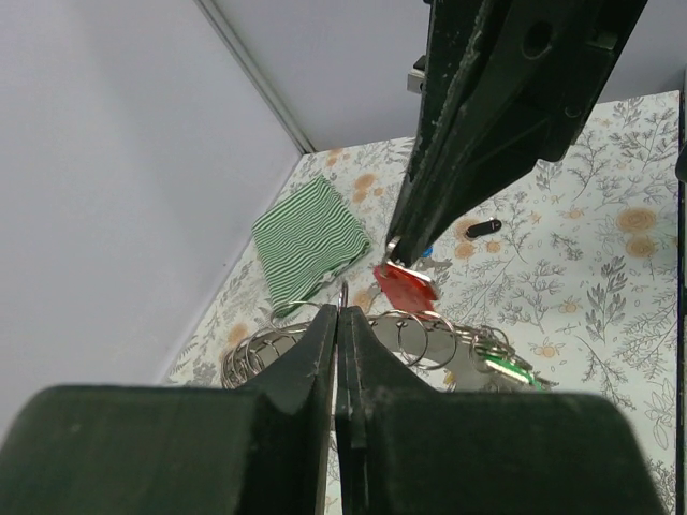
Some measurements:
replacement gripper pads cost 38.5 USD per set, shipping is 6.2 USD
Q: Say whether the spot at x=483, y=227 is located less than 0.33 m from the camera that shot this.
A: Nope.
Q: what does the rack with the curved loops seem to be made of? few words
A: shiny metal wire
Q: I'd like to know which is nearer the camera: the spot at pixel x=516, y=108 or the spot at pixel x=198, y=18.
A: spot at pixel x=516, y=108
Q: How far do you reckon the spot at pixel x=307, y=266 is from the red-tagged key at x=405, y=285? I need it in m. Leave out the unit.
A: 0.551
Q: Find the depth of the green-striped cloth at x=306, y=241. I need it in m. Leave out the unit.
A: 0.748
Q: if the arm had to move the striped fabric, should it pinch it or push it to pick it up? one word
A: Pinch
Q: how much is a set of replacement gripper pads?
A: 38.5 USD per set
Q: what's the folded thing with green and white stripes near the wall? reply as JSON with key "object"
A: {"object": "cloth"}
